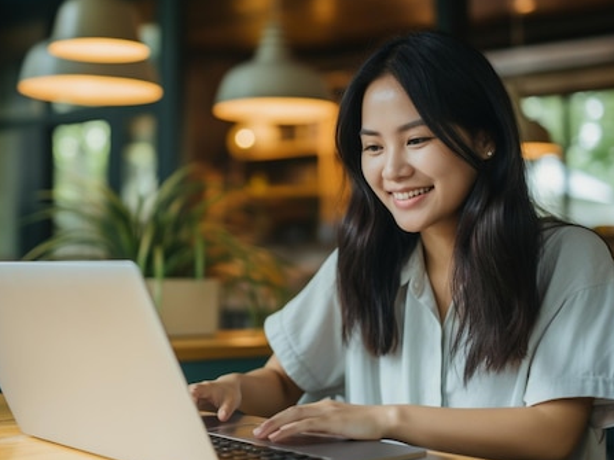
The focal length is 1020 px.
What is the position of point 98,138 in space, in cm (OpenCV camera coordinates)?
(-121, -53, 587)

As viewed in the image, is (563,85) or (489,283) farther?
(563,85)

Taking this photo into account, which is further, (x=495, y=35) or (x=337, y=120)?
(x=495, y=35)

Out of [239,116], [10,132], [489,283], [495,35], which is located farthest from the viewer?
[495,35]

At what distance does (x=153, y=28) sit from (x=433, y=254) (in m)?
4.75

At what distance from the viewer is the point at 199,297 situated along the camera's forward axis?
2760 millimetres

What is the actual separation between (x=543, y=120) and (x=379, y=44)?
25.9 ft

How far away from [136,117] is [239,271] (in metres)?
3.08

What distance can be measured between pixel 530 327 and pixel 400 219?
0.83 ft

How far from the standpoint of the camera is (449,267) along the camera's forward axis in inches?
60.3

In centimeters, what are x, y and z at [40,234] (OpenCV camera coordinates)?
(-144, 2, 549)

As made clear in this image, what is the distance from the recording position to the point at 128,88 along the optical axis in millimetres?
3517

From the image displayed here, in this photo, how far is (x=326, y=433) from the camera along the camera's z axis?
109 cm

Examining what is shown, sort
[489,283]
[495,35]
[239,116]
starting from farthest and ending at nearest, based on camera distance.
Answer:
[495,35]
[239,116]
[489,283]

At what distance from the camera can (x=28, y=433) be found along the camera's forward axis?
3.86ft

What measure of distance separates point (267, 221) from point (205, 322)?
24.1 ft

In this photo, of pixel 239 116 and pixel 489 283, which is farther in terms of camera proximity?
pixel 239 116

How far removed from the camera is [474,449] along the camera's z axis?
1253 mm

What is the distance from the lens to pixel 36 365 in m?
1.08

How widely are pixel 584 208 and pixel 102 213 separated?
22.3 feet

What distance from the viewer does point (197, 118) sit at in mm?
9294

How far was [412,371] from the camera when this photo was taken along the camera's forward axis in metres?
1.55

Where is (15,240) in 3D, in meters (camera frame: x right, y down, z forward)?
(-1.54, 0.06, 5.37)
